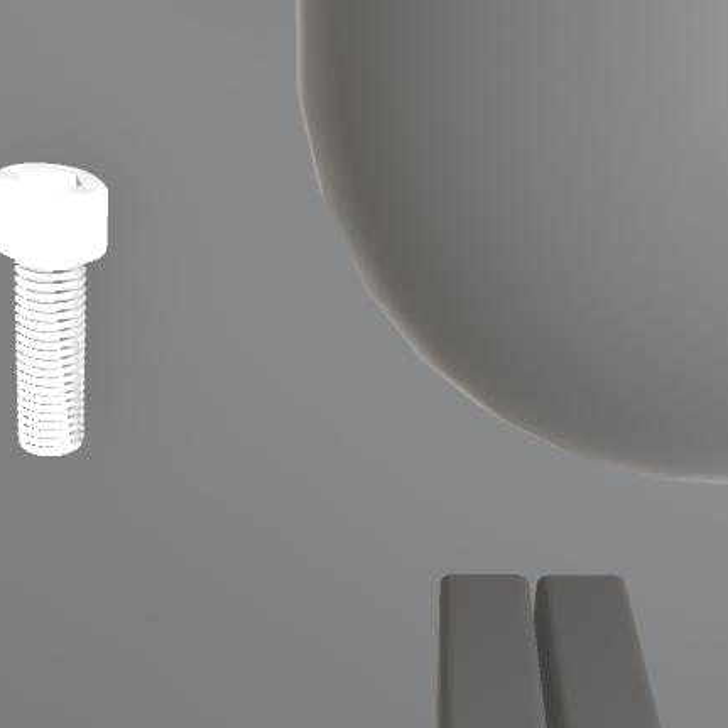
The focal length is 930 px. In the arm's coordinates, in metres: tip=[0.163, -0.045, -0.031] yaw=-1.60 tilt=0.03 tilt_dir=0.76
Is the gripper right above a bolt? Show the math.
Bolt: at (49, 291)
Going straight down, the gripper lands at: (508, 432)
Offset right in the image ~ -0.056 m
Offset up in the image ~ 0.023 m
Image right, in the arm's axes = (cos(yaw), sin(yaw)) = (cos(-1.60), sin(-1.60)) = (-0.029, -1.000)
Image up, in the arm's axes = (-sin(yaw), cos(yaw)) = (1.000, -0.029)
Move = offset right * image right + offset up * image up = -0.056 * (-0.029, -1.000) + 0.023 * (1.000, -0.029) = (0.025, 0.055) m
Goal = tip + move = (0.163, -0.045) + (0.025, 0.055) = (0.188, 0.010) m
Length of the move = sqrt(0.025**2 + 0.055**2) = 0.060 m
Lined up (within 0.02 m)? 0.060 >= 0.02, so no
